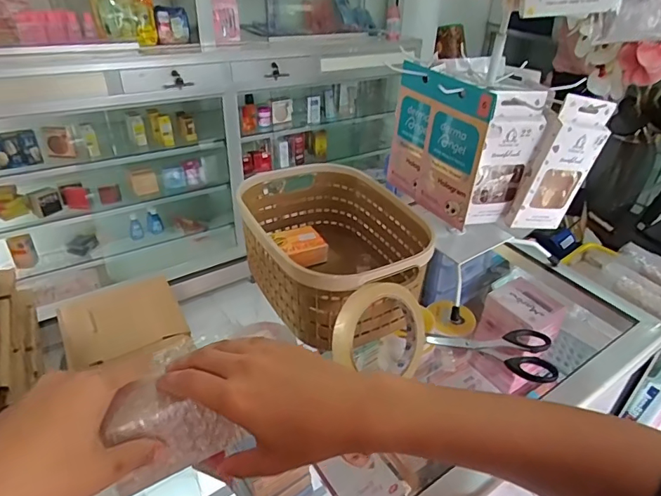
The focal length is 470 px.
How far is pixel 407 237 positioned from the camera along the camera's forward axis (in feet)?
1.663

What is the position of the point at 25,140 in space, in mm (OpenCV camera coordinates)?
(-950, -336, 1553)

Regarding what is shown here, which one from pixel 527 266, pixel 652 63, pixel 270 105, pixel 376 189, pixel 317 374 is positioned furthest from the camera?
pixel 270 105

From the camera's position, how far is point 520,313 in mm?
575

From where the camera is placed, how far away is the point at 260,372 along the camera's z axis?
297mm

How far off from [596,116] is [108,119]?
1.595 metres

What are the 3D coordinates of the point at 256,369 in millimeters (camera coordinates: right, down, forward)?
(-45, 76, 297)

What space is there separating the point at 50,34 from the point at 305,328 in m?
1.633

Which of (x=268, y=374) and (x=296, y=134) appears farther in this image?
(x=296, y=134)

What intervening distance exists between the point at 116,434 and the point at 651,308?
0.774 meters

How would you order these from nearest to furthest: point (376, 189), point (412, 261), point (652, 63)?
point (412, 261) → point (376, 189) → point (652, 63)

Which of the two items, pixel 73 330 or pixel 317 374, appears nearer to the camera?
pixel 317 374

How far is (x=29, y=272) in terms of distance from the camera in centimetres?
179.9

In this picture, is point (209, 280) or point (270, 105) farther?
point (270, 105)

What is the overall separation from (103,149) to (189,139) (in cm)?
28.6

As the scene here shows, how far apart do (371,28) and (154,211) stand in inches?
50.72

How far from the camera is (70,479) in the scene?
0.247m

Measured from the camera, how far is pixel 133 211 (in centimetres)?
183.3

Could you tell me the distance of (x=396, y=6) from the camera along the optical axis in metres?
2.124

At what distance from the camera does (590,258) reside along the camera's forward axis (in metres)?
0.910

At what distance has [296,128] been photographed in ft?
6.695

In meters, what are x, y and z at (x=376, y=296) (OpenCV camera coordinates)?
(0.040, 0.042, 0.399)

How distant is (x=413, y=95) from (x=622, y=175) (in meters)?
0.925
